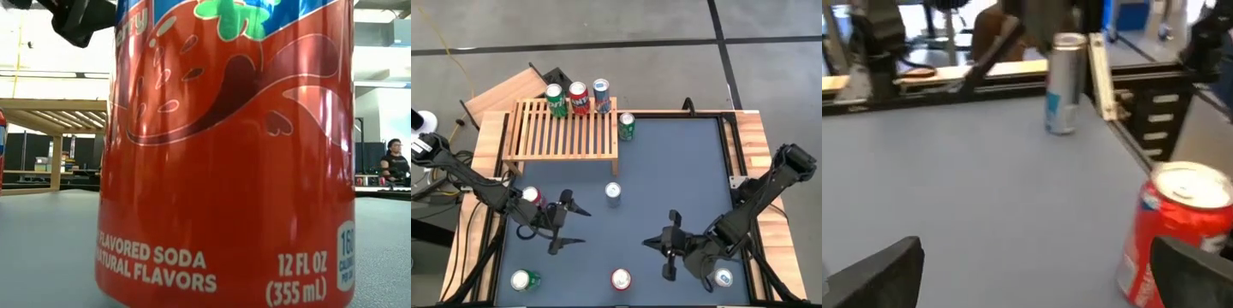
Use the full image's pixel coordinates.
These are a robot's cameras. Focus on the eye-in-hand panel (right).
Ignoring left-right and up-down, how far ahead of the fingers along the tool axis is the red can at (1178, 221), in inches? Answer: 4.7 inches.
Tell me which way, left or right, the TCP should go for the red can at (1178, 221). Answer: Right.
